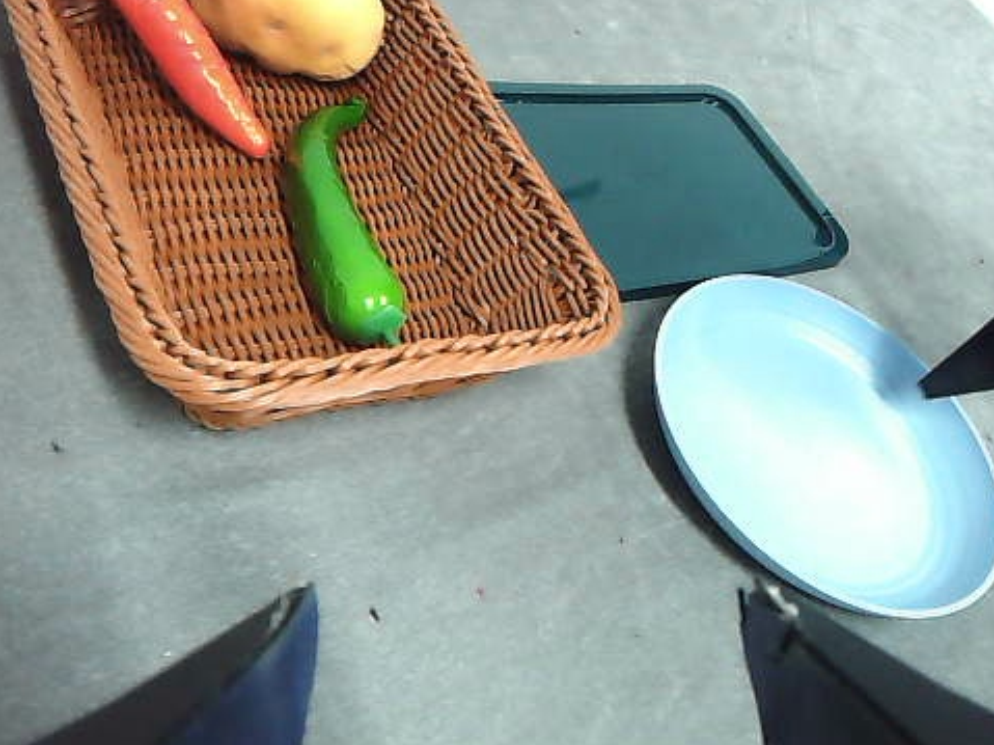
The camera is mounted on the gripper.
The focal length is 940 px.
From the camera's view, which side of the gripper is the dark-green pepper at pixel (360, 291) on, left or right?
left
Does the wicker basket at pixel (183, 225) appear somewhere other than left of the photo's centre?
no
